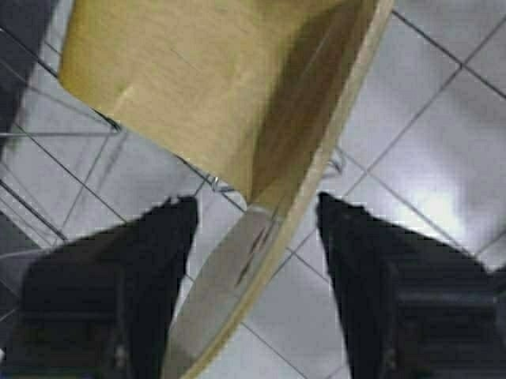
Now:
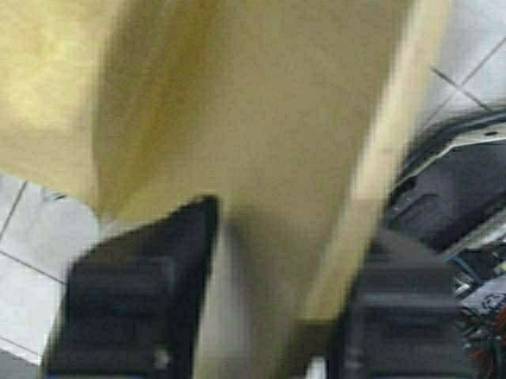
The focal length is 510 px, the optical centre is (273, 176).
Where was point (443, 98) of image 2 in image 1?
out of view
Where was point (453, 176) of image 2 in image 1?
out of view
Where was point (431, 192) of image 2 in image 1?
out of view
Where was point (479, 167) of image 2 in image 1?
out of view
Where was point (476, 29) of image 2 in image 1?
out of view
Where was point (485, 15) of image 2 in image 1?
out of view
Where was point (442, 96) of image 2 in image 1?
out of view
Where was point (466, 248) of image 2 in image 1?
out of view
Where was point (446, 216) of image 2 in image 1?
out of view
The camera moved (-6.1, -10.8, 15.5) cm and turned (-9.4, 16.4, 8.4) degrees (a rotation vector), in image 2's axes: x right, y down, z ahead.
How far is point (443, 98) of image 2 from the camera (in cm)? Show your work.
In image 1: out of view, so can't triangulate
Depth by eye ≈ 86.0 cm
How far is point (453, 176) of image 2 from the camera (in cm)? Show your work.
In image 1: out of view, so can't triangulate
Depth by eye ≈ 93.2 cm
